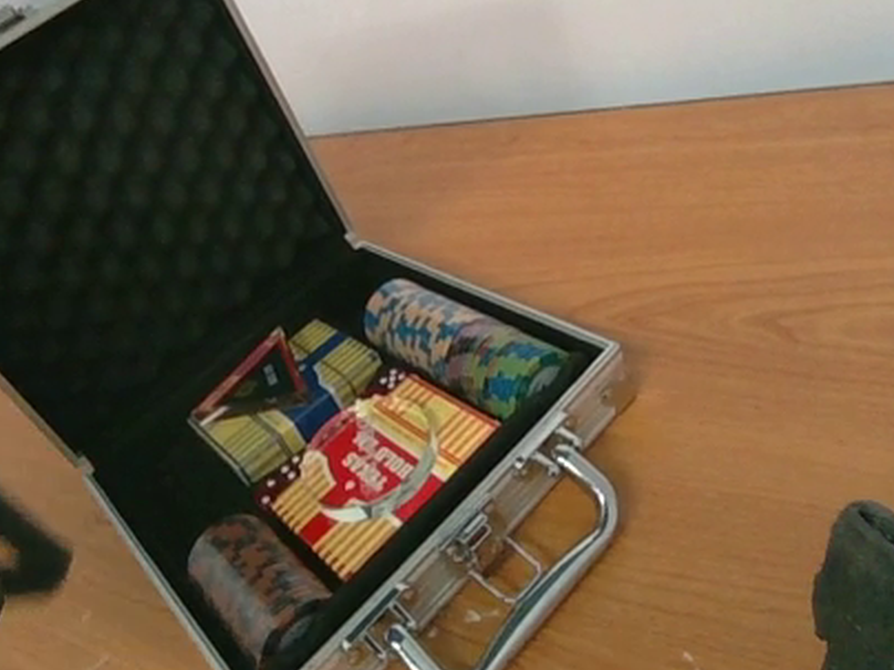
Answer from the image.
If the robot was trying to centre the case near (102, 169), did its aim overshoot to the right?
yes
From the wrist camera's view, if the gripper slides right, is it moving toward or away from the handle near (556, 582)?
toward
